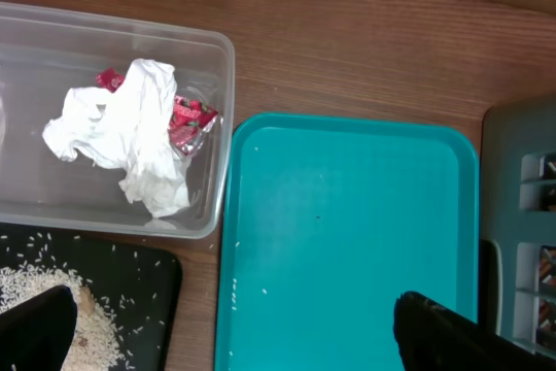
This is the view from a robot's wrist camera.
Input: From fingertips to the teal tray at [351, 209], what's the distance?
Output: 33.5cm
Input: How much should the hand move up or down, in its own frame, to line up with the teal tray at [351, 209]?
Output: 12.9cm down
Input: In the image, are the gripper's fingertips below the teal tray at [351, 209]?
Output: yes
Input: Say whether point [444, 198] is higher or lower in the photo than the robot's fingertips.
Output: higher
